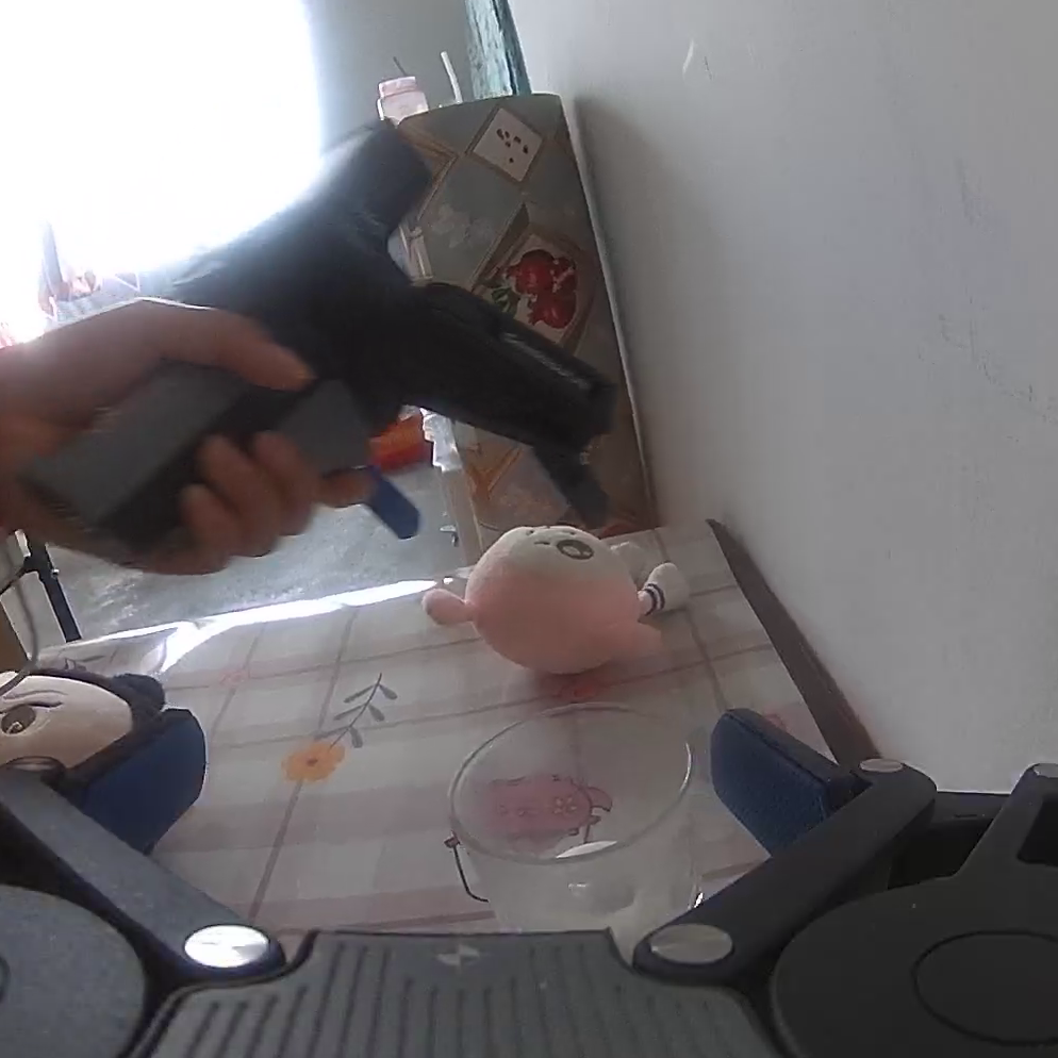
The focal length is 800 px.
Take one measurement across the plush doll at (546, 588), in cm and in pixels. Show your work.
Real size ~ 10.5 cm
Edges: (482, 556), (658, 646)
Size in the image = sqrt((658 - 482)**2 + (646 - 556)**2) = 198 px
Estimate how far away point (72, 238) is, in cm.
338.9
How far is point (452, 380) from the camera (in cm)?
25.6
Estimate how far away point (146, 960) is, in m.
0.062
